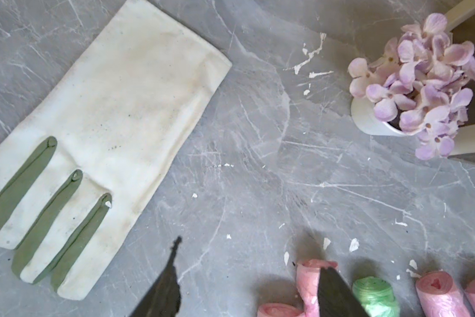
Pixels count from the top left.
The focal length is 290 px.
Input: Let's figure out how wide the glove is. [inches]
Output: 5.2
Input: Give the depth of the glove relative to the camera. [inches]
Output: 10.2
